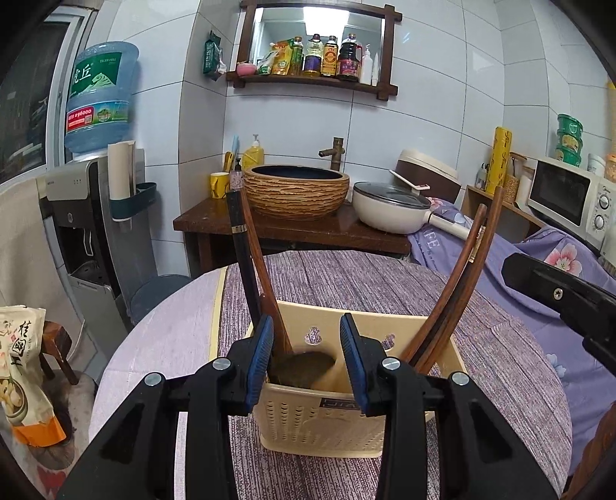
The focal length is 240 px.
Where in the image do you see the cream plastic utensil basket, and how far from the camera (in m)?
(335, 419), 0.122 m

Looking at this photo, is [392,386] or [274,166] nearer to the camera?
[392,386]

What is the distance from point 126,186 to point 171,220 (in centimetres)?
27.3

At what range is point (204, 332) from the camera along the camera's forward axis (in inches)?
12.30

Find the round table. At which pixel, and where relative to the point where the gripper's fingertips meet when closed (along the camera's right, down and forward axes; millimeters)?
(385, 285), offset (165, 21, 347)

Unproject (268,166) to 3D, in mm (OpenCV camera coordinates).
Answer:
(-162, -390, 931)

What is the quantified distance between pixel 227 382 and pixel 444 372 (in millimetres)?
146

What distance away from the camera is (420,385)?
0.063 meters

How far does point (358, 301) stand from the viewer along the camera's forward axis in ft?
1.389

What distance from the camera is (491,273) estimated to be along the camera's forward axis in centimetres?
58.6

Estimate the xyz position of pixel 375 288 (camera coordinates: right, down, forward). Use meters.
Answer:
(0.139, 0.060, 0.464)

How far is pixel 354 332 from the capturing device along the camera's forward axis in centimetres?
10.1

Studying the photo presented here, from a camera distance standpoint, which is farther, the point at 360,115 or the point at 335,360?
the point at 360,115

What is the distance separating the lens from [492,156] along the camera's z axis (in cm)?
81.7

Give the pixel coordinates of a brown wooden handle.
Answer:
[258, 265]

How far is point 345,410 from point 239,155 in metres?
1.131

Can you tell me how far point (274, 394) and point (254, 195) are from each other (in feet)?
2.329

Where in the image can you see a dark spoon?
[304,368]

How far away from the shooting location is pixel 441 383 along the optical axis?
0.067 metres

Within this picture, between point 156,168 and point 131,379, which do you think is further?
point 156,168

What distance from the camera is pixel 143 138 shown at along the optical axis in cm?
61.6
